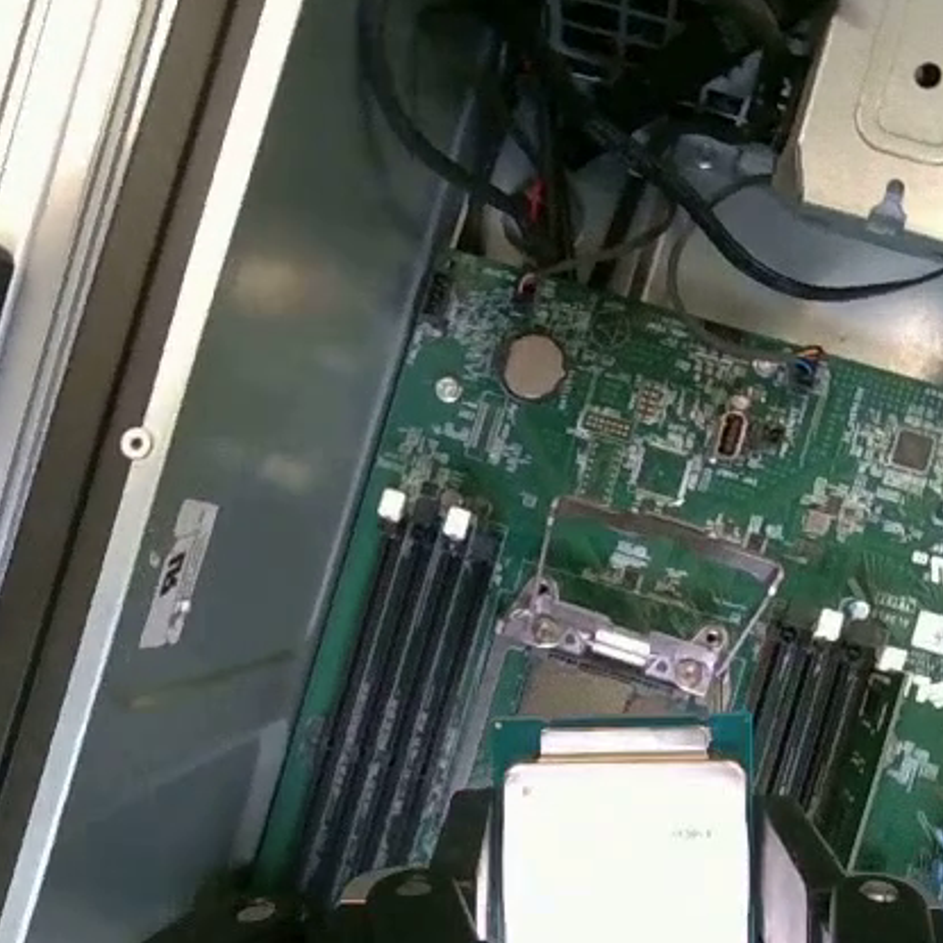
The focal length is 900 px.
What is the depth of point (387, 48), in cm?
20.4
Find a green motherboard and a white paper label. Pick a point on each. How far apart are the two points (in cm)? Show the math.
Green motherboard: at (880, 485), depth ≈ 28.4 cm
White paper label: at (182, 564), depth ≈ 18.2 cm
Difference in the image plane ≈ 18.0 cm
Depth difference = 28.4 − 18.2 = 10.2 cm
Straight-line distance = √(difference in the image plane² + depth difference²) = √(18.0² + 10.2²) = 20.7 cm
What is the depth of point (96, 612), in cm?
13.7
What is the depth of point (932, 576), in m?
0.283
